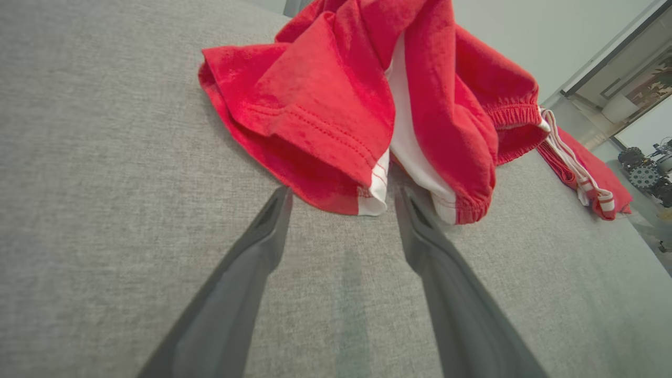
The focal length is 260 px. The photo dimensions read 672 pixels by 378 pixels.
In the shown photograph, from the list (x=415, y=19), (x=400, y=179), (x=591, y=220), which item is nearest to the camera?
(x=415, y=19)

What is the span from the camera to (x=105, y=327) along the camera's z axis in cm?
7.6

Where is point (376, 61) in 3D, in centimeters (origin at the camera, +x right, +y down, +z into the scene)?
(2.1, -6.4, 13.4)

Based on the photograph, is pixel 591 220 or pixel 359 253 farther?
pixel 591 220

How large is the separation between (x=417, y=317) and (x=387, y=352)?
23 mm

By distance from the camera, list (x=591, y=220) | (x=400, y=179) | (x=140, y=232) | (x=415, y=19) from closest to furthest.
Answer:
(x=140, y=232), (x=415, y=19), (x=400, y=179), (x=591, y=220)

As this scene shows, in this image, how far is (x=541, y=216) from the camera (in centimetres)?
23.2

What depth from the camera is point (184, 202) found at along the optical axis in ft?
0.349

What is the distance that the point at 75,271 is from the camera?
0.080 meters

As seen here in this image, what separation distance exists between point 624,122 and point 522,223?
16.496 feet

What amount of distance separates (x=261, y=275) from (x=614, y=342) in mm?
270

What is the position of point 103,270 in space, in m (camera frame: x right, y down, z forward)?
(-0.078, 0.028, 0.083)

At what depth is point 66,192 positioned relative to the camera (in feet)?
0.296

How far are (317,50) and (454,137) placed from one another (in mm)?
83

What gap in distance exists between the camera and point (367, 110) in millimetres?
135

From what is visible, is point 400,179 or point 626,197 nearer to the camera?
point 400,179

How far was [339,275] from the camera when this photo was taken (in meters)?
0.117

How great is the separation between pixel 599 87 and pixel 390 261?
17.510 ft

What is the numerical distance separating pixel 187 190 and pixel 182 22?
14.8 cm

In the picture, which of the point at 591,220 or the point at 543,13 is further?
the point at 543,13

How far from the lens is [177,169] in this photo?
11.3cm

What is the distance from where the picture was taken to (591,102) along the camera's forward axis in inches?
146.23

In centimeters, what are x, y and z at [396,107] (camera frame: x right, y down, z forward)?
(3.3, -4.2, 14.2)
